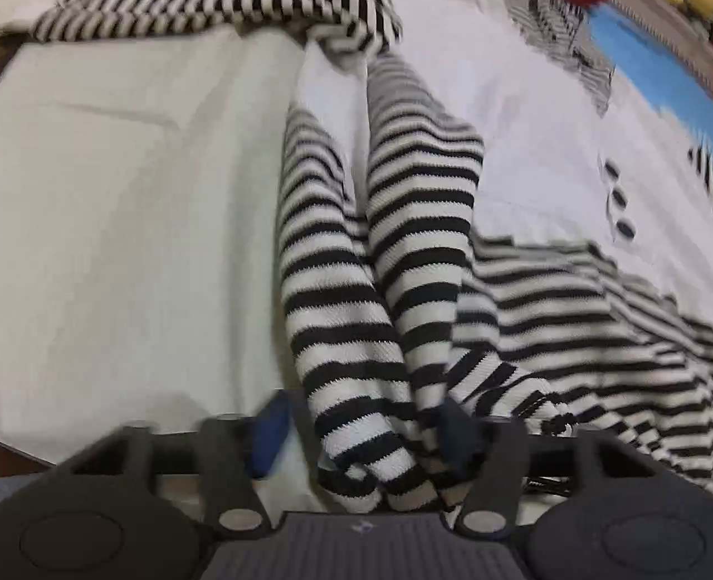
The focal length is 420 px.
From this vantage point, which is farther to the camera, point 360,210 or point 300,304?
point 360,210

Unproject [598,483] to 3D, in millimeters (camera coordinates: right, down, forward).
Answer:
(46, 37, 64)

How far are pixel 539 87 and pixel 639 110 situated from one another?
0.857 ft

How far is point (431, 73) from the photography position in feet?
1.081

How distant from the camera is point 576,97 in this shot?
0.405 m

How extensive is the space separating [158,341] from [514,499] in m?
0.172

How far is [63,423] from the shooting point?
0.153m

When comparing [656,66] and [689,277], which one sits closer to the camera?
[689,277]

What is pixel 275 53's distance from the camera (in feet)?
0.980

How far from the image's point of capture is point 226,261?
0.210m

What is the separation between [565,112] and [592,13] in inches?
27.78

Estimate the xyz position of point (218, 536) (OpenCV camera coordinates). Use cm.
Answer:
(-2.3, 4.0, 5.6)

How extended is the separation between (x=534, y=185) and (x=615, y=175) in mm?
147

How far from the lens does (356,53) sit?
0.993 ft

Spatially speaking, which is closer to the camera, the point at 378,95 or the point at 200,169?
the point at 200,169

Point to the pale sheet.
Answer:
[98, 233]

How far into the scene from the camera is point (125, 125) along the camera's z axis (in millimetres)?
233

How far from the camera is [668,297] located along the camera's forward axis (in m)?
0.301
